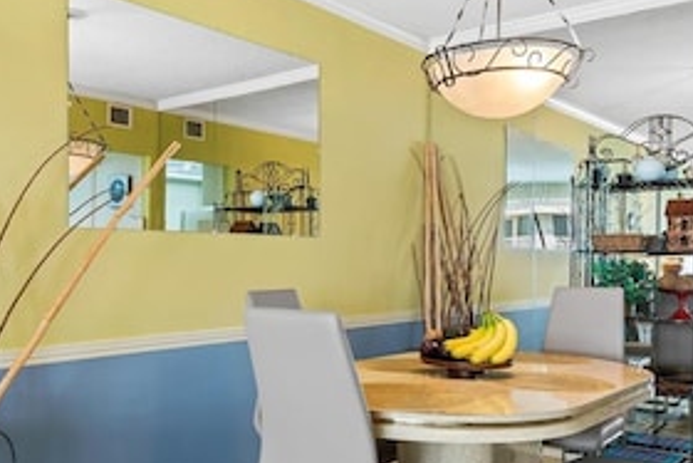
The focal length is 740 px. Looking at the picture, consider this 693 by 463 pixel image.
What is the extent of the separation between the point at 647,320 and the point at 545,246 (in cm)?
106

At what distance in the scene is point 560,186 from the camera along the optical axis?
4.97 meters

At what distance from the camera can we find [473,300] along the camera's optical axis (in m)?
4.88

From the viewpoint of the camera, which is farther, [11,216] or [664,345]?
[664,345]

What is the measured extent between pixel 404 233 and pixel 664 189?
145 centimetres

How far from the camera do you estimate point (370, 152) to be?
13.9ft

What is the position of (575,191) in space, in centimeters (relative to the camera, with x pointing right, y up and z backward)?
(142, 24, -480)

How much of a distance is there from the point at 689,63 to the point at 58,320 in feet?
11.3

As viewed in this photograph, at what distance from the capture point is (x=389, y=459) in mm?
2587

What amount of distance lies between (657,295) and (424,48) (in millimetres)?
2029

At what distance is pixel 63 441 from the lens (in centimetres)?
256

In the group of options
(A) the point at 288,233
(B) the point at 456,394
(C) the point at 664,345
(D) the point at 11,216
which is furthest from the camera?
(C) the point at 664,345

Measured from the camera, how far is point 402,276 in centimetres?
448

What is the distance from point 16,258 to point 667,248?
3.40 meters

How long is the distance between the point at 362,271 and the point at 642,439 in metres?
1.85

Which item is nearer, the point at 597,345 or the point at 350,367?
the point at 350,367

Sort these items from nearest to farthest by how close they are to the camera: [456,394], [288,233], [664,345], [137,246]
[456,394] → [137,246] → [288,233] → [664,345]

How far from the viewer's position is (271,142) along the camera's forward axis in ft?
11.6

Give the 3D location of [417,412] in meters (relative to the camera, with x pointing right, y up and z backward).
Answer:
(0.17, -0.44, -1.81)

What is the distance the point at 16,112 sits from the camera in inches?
97.8

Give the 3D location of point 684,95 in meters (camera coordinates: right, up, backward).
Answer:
(1.80, 0.73, -4.18)

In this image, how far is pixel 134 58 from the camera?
290 cm
